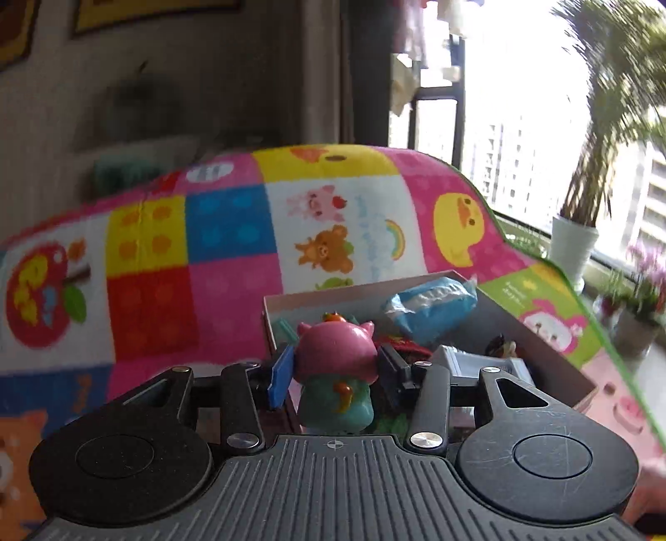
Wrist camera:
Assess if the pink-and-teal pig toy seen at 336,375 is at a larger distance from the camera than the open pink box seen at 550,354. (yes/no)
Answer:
No.
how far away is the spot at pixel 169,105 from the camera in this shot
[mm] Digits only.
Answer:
825
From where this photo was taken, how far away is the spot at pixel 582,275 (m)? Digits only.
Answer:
1.354
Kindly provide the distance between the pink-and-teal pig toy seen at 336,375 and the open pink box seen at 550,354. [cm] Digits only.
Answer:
17.6
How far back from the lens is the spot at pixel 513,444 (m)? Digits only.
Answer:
0.054
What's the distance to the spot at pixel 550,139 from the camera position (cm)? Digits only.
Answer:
160.6
